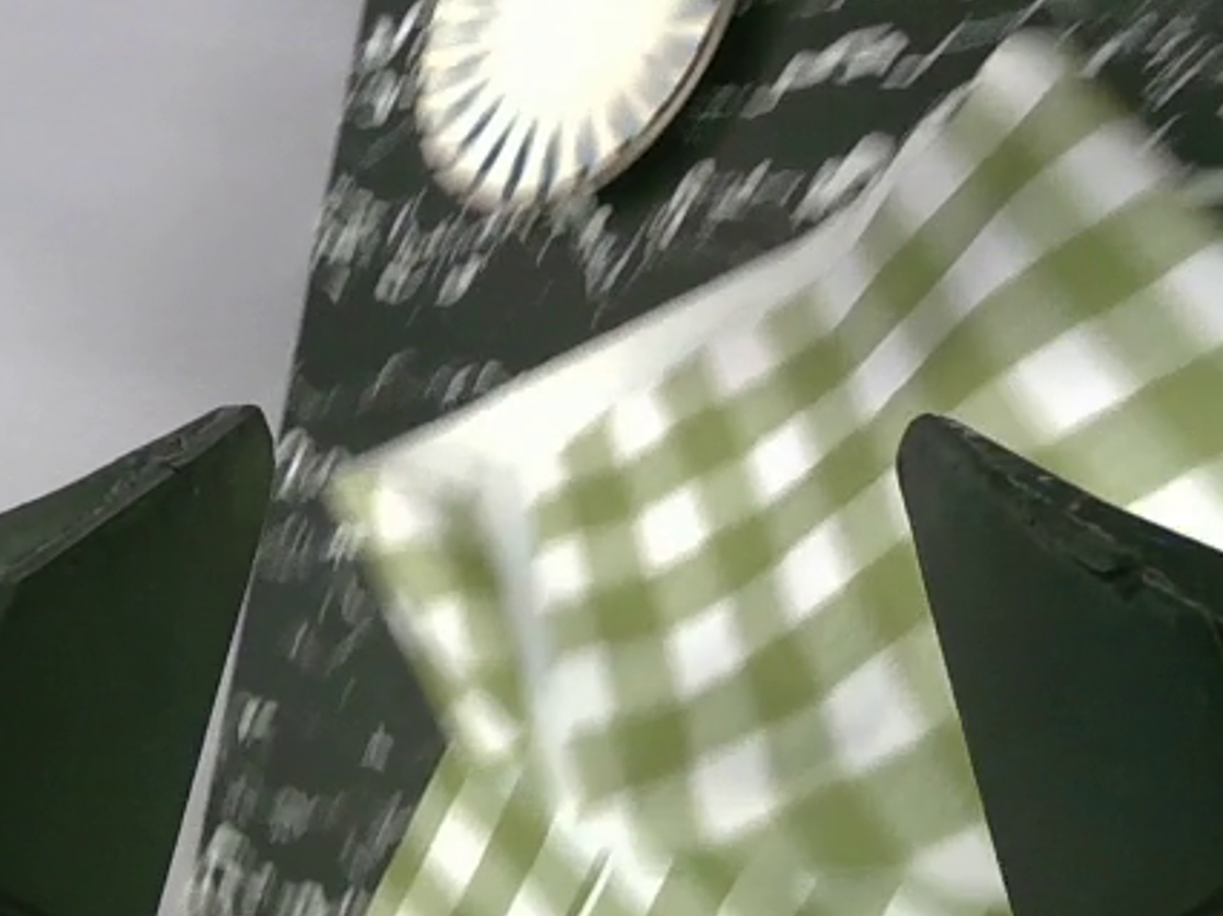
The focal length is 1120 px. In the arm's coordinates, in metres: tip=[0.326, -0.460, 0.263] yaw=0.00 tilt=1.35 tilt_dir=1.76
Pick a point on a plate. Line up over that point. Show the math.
Plate: at (584, 7)
Where the gripper would land: (1143, 639)
Offset right in the image ≈ -0.198 m
Offset up in the image ≈ 0.314 m
Image right, in the arm's axes = (cos(yaw), sin(yaw)) = (cos(0.00), sin(0.00)) = (1.000, 0.000)
Image up, in the arm's axes = (-sin(yaw), cos(yaw)) = (0.000, 1.000)
Move = offset right × image right + offset up × image up = -0.198 × (1.000, 0.000) + 0.314 × (0.000, 1.000) = (-0.198, 0.314) m
Target = tip + move = (0.326, -0.460) + (-0.198, 0.314) = (0.128, -0.146) m
Distance to move = √((-0.198)² + 0.314²) = 0.371 m
Lined up to begin with (within 0.02 m)? 0.371 ≥ 0.02, so no
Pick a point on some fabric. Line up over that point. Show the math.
Fabric: at (667, 624)
Where the gripper would land: (1143, 639)
Offset right in the image ≈ -0.147 m
Offset up in the image ≈ 0.015 m
Image right, in the arm's axes = (cos(yaw), sin(yaw)) = (cos(0.00), sin(0.00)) = (1.000, 0.000)
Image up, in the arm's axes = (-sin(yaw), cos(yaw)) = (0.000, 1.000)
Move = offset right × image right + offset up × image up = -0.147 × (1.000, 0.000) + 0.015 × (0.000, 1.000) = (-0.147, 0.015) m
Target = tip + move = (0.326, -0.460) + (-0.147, 0.015) = (0.179, -0.445) m
Distance to move = √((-0.147)² + 0.015²) = 0.148 m
Lined up to begin with (within 0.02 m)? 0.148 ≥ 0.02, so no
